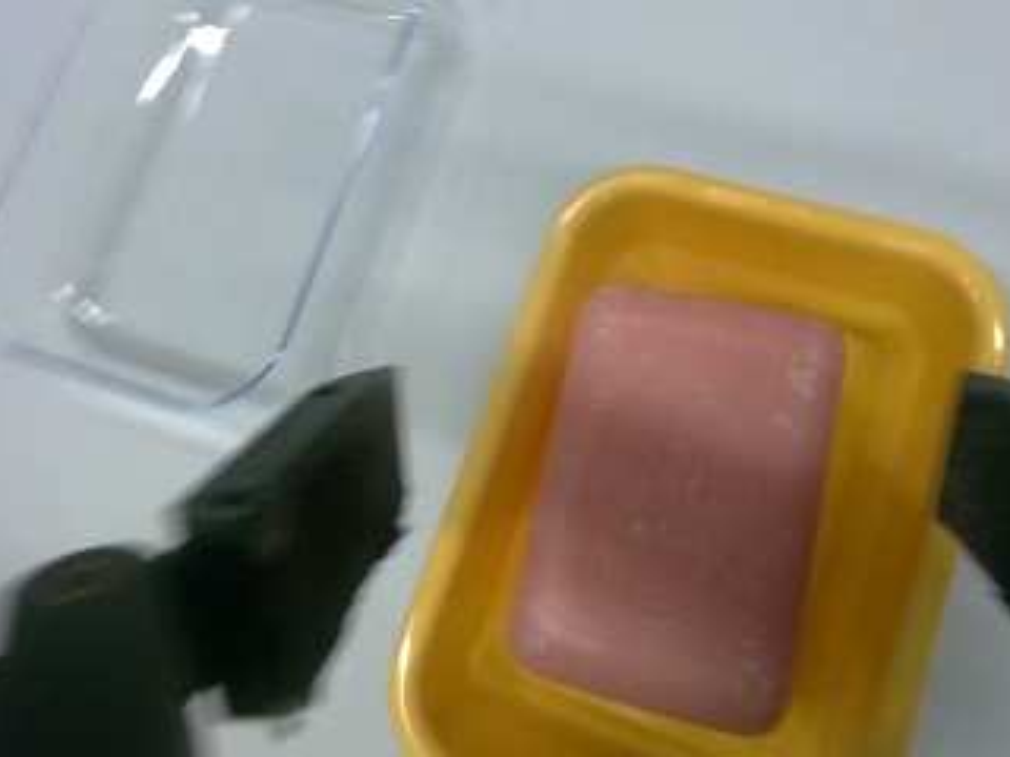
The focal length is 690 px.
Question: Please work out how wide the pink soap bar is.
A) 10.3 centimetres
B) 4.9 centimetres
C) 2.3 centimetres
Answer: B

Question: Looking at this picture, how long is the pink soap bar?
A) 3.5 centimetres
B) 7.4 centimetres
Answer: B

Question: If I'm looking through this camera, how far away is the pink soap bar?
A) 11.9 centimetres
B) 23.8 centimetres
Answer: A

